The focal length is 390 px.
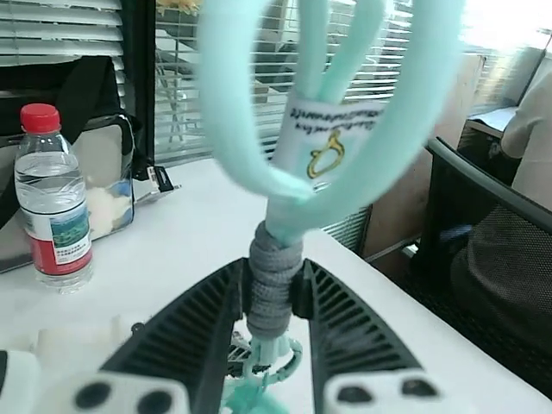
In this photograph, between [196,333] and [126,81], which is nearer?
[196,333]

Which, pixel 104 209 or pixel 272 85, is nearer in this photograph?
pixel 104 209

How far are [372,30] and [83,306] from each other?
448 millimetres

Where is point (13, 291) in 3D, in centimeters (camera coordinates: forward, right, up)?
(43.7, -30.4, -9.5)

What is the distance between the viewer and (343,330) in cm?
9.7

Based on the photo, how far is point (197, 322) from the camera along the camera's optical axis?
3.90 inches

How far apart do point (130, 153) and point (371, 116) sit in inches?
18.92

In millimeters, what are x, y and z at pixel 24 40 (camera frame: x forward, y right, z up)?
(527, -354, 227)

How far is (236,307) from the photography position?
0.114 m

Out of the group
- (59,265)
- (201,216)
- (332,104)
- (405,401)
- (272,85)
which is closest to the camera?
(405,401)

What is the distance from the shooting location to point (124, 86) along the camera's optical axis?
2.162 ft

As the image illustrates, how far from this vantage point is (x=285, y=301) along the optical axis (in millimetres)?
131

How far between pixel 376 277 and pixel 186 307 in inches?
19.74

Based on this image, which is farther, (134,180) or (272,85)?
(272,85)

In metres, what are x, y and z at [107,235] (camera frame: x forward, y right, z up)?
(0.542, -0.245, -0.040)

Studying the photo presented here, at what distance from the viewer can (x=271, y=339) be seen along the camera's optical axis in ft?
0.454

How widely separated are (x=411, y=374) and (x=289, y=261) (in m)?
0.054

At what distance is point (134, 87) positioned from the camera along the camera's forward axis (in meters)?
0.658

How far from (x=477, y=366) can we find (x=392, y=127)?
1.615ft

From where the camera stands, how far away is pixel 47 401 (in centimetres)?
6.9

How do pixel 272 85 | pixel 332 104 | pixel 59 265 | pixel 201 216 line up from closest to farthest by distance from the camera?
pixel 332 104 < pixel 59 265 < pixel 201 216 < pixel 272 85

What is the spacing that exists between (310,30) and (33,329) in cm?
44.1

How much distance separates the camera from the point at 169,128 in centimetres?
74.8
